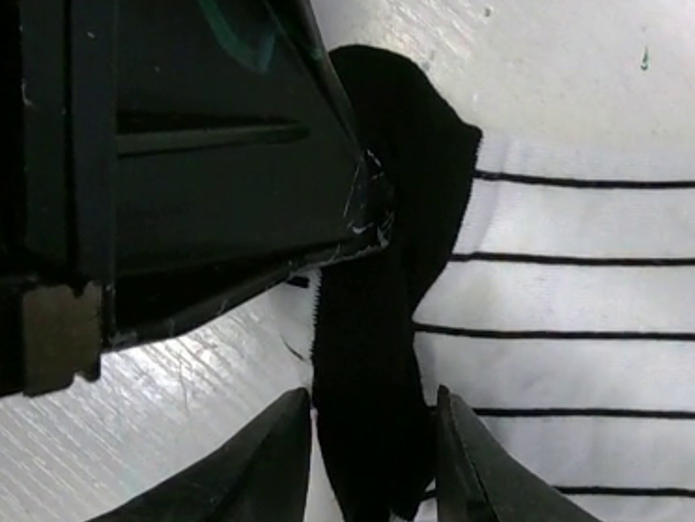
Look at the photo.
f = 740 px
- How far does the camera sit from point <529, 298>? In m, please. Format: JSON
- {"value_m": 0.159}
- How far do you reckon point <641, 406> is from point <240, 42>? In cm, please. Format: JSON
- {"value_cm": 11.3}
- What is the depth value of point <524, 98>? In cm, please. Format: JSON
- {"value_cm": 15.9}
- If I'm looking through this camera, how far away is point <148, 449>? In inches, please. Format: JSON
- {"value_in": 6.5}
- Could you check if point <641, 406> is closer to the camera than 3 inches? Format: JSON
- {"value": false}
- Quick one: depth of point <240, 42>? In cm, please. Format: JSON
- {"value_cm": 10.9}
